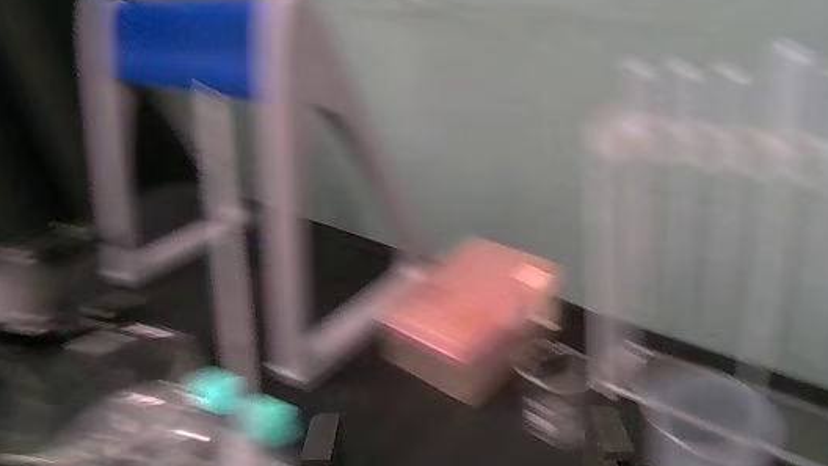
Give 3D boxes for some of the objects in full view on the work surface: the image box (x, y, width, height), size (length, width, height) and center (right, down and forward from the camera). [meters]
clear plastic cup: [514, 337, 74, 112]; [0.041, 0.040, 0.049]; [0.088, 0.104, 0.394] m

